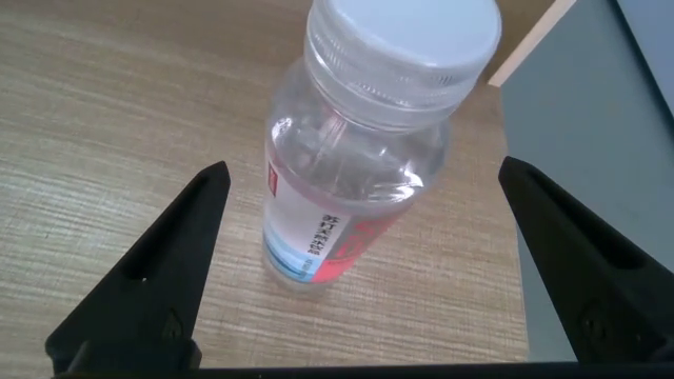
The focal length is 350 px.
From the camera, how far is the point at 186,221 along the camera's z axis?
0.089 m

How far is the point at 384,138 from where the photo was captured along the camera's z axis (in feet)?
0.265

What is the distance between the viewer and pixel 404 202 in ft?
0.317

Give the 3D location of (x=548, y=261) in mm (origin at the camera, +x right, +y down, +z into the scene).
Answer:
(58, 21, 91)

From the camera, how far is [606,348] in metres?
0.071

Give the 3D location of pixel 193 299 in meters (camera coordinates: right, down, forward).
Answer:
(-0.036, 0.030, 0.088)

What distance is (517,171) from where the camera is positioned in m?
0.106

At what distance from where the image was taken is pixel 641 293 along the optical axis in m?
0.066

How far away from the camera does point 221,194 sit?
0.109 meters

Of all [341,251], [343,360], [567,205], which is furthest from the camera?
[343,360]

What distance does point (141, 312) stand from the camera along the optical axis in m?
0.067

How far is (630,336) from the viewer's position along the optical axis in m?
0.065

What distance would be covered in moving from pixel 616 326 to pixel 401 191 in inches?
2.11

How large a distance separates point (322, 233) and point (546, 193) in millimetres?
67

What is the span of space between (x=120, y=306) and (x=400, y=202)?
70 mm

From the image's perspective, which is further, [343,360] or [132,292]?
[343,360]

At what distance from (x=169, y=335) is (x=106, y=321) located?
0.014 meters

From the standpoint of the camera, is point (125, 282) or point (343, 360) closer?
point (125, 282)

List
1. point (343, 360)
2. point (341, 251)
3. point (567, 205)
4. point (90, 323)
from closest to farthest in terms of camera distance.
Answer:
point (90, 323) → point (567, 205) → point (341, 251) → point (343, 360)

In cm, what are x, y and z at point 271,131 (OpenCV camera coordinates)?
(-1.7, -1.5, 9.4)

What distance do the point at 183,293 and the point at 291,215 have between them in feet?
0.127

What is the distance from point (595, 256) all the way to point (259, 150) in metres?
0.211
